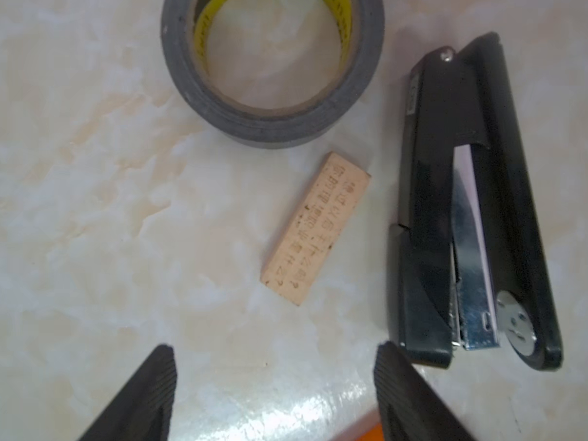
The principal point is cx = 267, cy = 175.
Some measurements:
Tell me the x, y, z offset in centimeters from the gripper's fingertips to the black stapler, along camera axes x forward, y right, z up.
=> (6.6, 9.8, 0.5)
